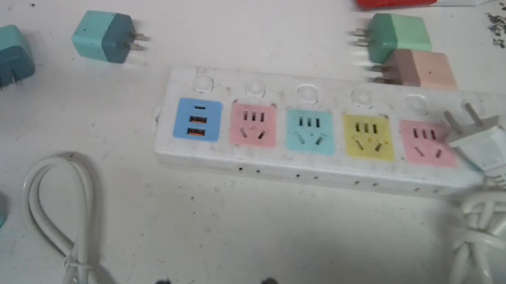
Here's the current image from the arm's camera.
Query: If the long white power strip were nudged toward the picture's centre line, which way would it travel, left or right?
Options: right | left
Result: left
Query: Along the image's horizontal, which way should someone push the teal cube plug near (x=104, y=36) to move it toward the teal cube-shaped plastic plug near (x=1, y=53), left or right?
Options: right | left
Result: left
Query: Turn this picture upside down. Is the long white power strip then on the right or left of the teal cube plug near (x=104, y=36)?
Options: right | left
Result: left
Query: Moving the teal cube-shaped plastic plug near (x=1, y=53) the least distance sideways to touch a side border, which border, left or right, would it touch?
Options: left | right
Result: left
